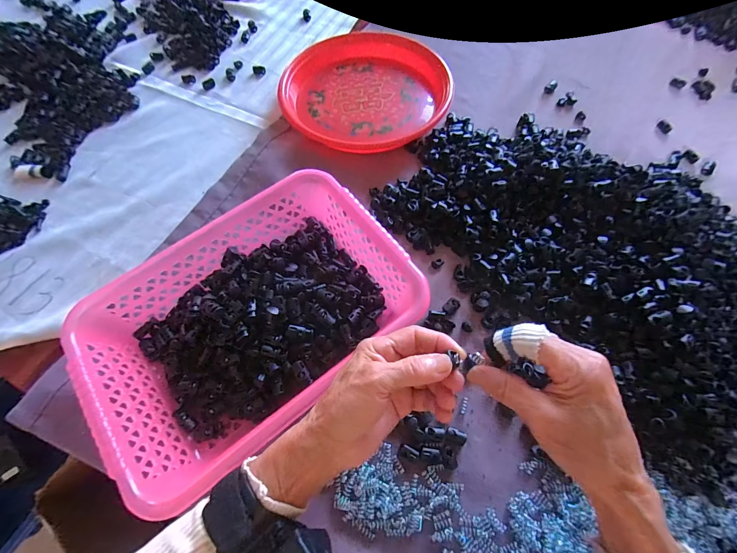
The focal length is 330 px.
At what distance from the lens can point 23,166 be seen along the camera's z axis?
48.0 cm

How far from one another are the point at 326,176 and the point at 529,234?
256 millimetres

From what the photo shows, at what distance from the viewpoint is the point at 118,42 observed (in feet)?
1.922

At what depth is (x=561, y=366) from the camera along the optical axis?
8.21 inches

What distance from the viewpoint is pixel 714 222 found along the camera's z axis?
38.1cm

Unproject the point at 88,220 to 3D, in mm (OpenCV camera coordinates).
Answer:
(-381, -76, 450)

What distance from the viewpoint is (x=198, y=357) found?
349 mm

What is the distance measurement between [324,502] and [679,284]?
42.0 centimetres

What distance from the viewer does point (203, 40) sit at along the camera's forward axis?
0.576 m

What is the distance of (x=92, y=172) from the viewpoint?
479 millimetres

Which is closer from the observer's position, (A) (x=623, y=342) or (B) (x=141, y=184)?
(A) (x=623, y=342)

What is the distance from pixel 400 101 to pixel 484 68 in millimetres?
174

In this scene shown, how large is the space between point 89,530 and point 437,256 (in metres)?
0.697

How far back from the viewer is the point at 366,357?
0.251m

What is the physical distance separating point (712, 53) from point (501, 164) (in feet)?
1.544

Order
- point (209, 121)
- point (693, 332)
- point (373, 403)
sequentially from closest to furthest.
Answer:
1. point (373, 403)
2. point (693, 332)
3. point (209, 121)

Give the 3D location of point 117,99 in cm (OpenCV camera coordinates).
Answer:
(-39.9, -28.1, 52.8)

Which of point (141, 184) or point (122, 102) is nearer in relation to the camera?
point (141, 184)

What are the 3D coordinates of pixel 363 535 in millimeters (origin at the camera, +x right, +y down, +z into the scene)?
(-5, 239, 306)

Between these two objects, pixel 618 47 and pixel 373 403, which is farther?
pixel 618 47

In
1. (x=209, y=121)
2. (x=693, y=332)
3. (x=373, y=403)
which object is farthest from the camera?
(x=209, y=121)

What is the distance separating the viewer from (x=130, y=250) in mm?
436

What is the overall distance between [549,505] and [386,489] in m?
0.154
